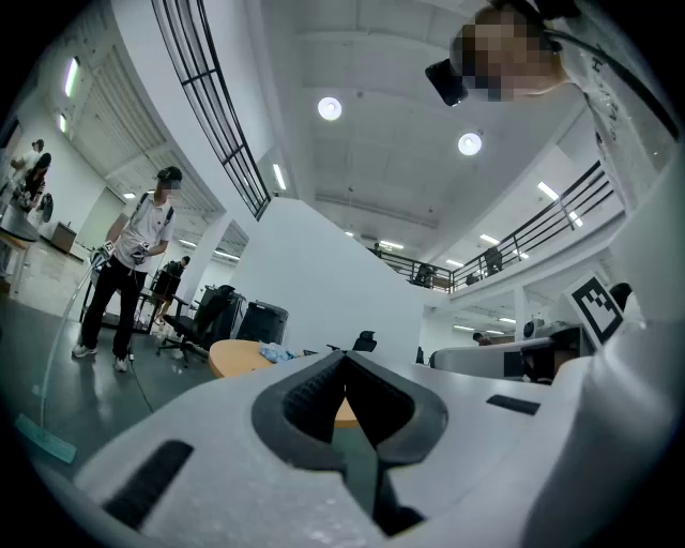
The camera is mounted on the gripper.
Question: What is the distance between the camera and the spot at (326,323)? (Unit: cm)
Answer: 284 centimeters

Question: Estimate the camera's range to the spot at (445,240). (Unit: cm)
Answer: 559 centimeters

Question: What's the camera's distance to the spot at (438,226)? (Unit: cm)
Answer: 566 centimeters

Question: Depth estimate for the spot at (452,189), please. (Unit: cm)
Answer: 410 centimeters

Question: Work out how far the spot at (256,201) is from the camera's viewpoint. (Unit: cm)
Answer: 348 centimeters

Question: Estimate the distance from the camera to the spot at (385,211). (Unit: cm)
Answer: 584 centimeters

